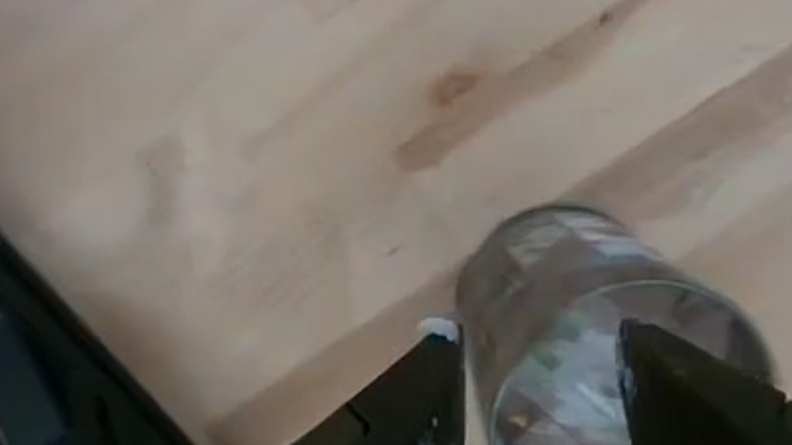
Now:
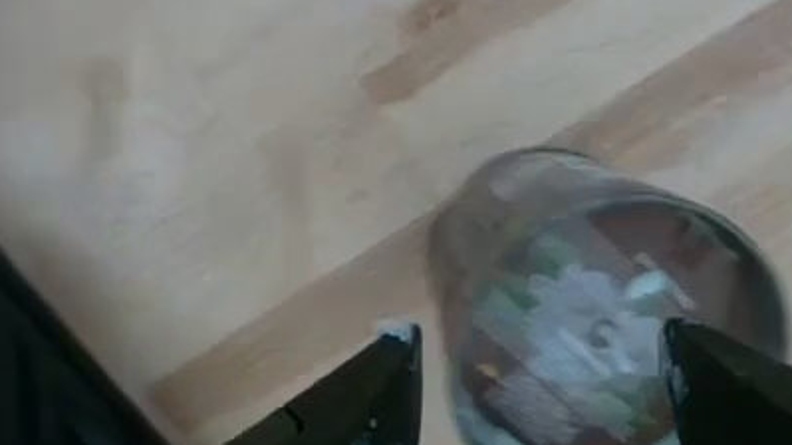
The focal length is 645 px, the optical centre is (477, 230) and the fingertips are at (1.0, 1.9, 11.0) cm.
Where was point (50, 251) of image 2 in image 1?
[117, 311]
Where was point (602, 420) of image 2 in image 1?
out of view
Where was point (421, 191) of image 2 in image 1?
[450, 244]
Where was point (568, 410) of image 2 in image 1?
out of view
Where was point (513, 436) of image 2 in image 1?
out of view
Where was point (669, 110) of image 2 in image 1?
[671, 164]
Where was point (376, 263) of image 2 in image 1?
[411, 309]
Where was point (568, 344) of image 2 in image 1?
[586, 396]
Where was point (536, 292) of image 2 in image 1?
[559, 354]
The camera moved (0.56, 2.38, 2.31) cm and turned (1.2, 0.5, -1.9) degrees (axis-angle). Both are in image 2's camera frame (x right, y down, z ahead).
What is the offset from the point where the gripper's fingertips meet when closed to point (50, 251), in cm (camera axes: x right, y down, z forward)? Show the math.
In image 1: (117, 311)
Lens distortion: small
Without the rotation = (117, 311) rotated by (-1.2, -0.5, 1.9) degrees = (106, 313)
Parallax in y = 313 - 251 = 62 px
Pixels from centre = 313 - 230 = 83 px
Depth = (focal length * move down - pixels from centre * move ahead) / parallax = (645 * 2.38 - 83 * 2.31) / 62 = (1535.1 - 191.73) / 62 = 1343.37 / 62 = 21.7 cm
Right of the camera ≈ -14.5 cm
Down from the camera ≈ 0.7 cm
From the fingertips = (right, down, depth) - fingertips = (-14.5, 0.7, 21.7) - (1.0, 1.9, 11.0) = (-15.5, -1.2, 10.7) cm
Between the fingers? no
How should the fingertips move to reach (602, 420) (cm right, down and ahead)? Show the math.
In image 1: out of view, so can't triangulate
Depth by eye ≈ 14.6 cm
Right of the camera = (x - centre x) * depth / focal length = (602 - 477) * 14.6 / 645 = 2.8 cm
Down from the camera = (y - centre y) * depth / focal length = (420 - 230) * 14.6 / 645 = 4.3 cm
From the fingertips = (right, down, depth) - fingertips = (2.8, 4.3, 14.6) - (1.0, 1.9, 11.0) = (1.8, 2.4, 3.6) cm
Between the fingers? no
